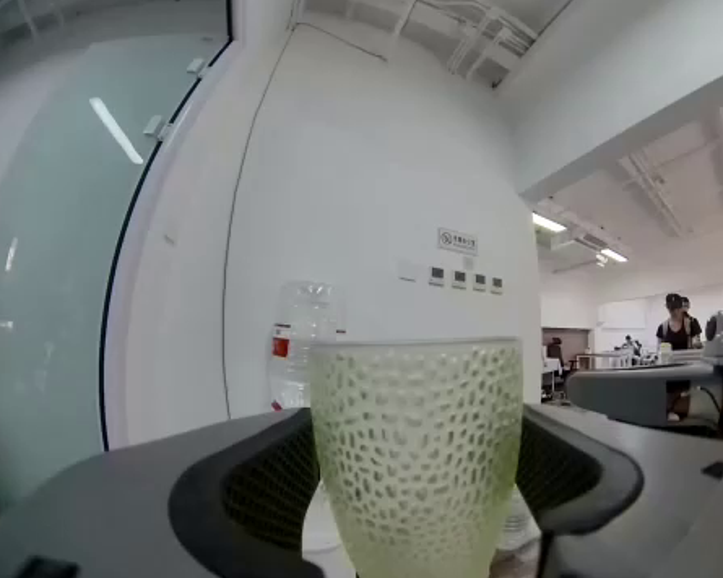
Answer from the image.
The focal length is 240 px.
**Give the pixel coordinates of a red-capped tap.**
The camera can't see the red-capped tap from here.

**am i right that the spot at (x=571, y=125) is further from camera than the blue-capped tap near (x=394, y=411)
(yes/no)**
The camera can't see the blue-capped tap from here.

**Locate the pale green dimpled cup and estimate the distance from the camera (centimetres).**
(x=419, y=466), 7.2 centimeters

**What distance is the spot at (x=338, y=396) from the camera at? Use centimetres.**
8.7 centimeters

